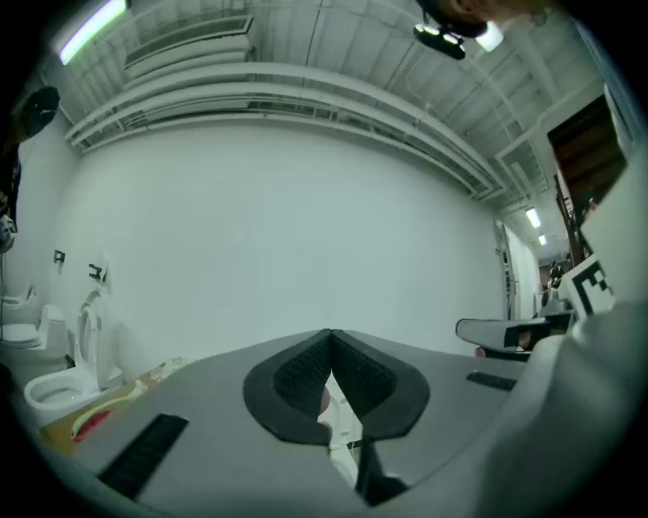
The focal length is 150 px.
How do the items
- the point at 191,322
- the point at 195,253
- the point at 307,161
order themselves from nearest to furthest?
the point at 191,322, the point at 195,253, the point at 307,161

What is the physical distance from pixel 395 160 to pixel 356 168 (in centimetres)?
51.9

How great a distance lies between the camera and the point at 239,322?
2.309ft

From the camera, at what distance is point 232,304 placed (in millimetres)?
716

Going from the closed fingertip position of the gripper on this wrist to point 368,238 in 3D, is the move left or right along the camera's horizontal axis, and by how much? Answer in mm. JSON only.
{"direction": "right", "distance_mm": 283}

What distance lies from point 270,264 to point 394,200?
104.1cm

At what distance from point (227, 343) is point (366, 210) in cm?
118.3

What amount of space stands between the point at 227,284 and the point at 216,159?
926mm

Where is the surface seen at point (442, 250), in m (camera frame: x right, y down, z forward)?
(1.043, -0.062, 1.146)

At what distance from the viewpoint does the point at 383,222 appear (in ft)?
3.439

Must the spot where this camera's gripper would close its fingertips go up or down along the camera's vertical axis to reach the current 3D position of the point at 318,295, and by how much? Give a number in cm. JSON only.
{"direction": "down", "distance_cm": 16.1}

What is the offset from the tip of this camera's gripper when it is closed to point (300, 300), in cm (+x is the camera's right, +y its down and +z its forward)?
(-13.7, 18.3, 69.2)

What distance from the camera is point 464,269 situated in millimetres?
1177

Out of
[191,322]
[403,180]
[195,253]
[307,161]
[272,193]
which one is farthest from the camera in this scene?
[403,180]

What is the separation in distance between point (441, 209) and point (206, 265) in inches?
78.29

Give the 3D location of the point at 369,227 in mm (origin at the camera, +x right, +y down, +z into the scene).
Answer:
(306, -207, 1009)

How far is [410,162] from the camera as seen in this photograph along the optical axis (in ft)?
4.389

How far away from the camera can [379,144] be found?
4.217 ft

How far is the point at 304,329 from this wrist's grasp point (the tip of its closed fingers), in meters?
0.750

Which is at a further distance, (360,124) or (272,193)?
(360,124)

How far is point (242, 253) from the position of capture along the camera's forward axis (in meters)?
0.787

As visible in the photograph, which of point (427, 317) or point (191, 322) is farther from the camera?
point (427, 317)

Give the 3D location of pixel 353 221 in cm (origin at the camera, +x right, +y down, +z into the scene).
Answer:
(19.8, -24.3, 99.1)

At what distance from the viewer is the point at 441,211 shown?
126.9 cm

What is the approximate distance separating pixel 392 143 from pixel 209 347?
2.026 m

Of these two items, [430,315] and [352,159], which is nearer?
[430,315]

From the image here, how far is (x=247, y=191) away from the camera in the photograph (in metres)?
0.874
